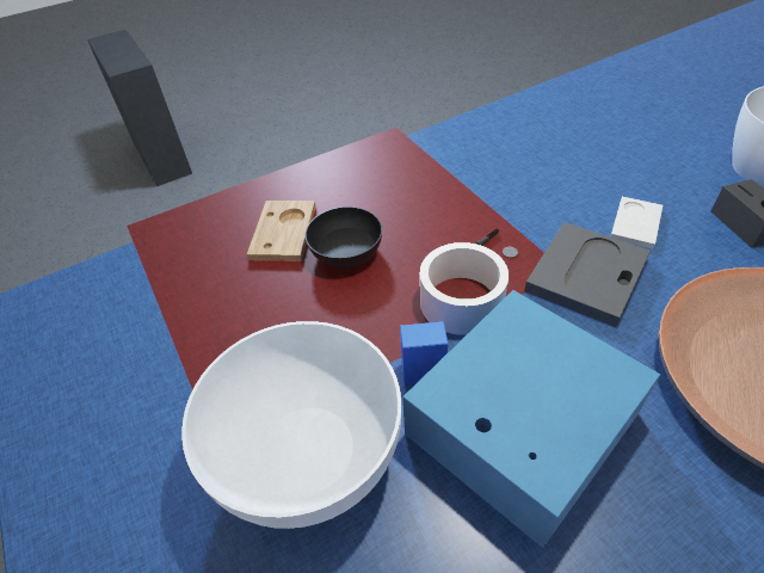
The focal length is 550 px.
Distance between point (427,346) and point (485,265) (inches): 6.1
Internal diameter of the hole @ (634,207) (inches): 1.0
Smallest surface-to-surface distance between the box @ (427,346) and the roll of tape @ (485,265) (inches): 1.4
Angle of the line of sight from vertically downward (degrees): 43
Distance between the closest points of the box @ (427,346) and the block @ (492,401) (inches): 0.3
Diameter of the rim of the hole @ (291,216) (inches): 1.3
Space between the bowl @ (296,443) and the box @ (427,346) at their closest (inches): 1.0
